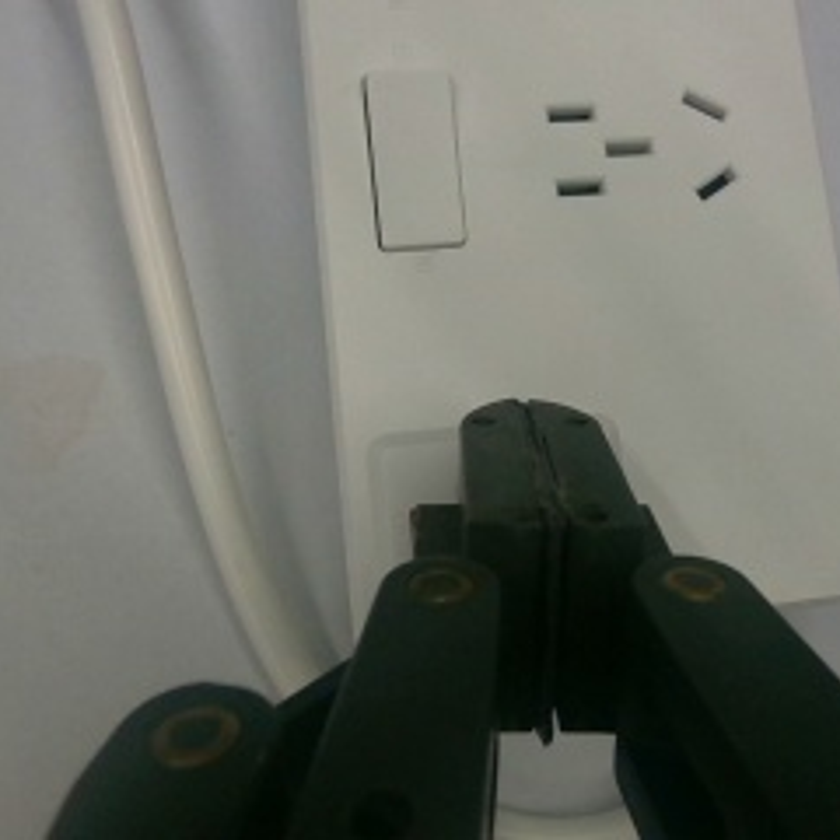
Carrying the rocker switch to the socket means a horizontal move to the right in the frame.
If the robot picked up the rocker switch, it would carry it to the strip by moving it to the right in the frame.
the on-screen vertical direction for getting the strip to the socket is up
